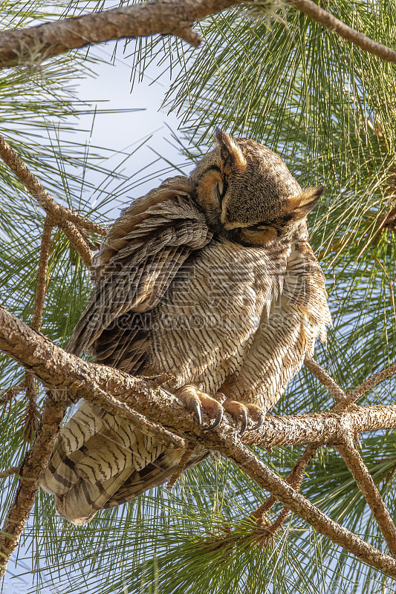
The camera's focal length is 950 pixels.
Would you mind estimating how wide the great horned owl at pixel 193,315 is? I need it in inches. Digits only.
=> 10.3
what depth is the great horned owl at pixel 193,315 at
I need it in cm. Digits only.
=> 106.1
